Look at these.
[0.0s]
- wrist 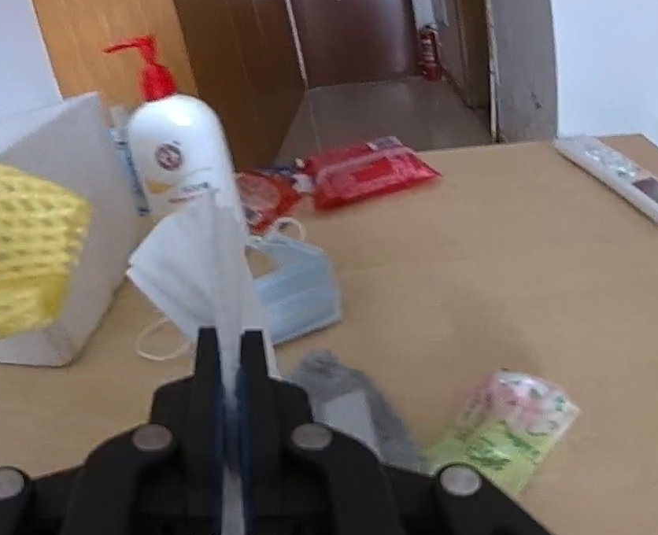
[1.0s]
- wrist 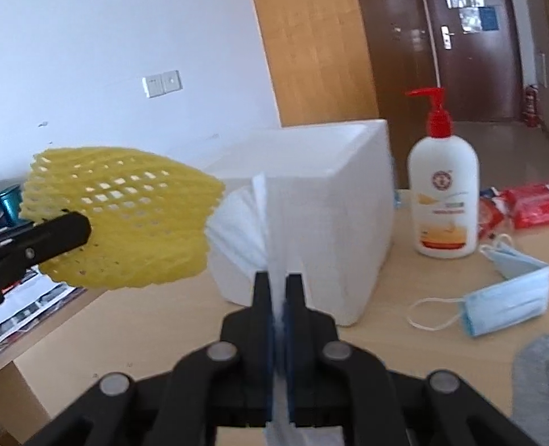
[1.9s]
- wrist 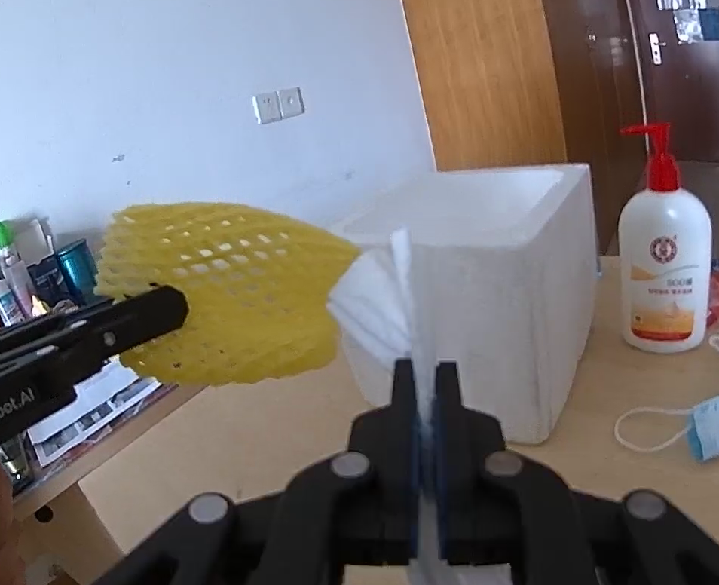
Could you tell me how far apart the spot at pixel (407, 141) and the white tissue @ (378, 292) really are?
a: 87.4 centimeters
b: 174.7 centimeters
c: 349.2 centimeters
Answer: b
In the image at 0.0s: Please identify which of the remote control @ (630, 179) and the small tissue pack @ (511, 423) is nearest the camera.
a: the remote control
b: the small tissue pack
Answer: b
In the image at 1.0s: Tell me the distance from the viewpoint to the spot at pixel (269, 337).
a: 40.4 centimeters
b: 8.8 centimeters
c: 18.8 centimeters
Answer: b
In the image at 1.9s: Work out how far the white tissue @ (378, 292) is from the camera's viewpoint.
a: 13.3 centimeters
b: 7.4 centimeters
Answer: a
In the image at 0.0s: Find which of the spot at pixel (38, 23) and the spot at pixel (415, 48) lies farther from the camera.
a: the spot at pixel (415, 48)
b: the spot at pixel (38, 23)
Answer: a
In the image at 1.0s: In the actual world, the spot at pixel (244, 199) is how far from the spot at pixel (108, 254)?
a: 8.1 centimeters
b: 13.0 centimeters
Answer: a
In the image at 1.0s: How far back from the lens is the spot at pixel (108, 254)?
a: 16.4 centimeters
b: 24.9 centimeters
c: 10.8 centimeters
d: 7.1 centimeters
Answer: a
